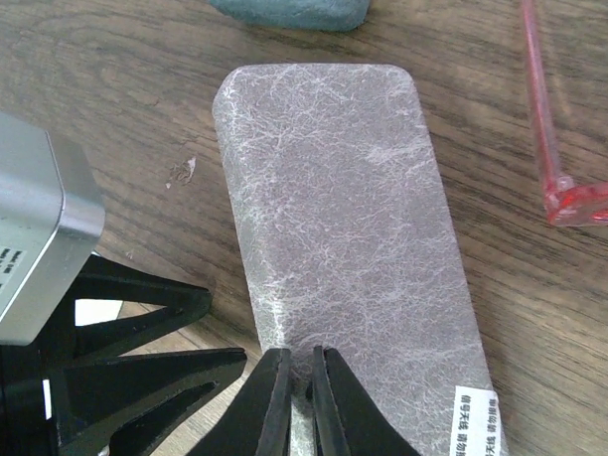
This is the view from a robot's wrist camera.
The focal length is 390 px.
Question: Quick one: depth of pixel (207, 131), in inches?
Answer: About 7.6 inches.

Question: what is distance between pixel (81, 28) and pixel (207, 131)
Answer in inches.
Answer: About 4.4 inches.

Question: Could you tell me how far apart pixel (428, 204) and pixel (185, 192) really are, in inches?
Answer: About 5.1 inches.

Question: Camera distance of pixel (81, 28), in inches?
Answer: About 8.8 inches.

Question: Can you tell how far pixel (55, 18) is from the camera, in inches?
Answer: About 9.1 inches.

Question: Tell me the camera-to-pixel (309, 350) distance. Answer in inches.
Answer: About 3.8 inches.

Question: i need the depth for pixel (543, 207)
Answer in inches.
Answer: About 5.5 inches.

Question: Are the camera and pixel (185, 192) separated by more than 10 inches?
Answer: No.

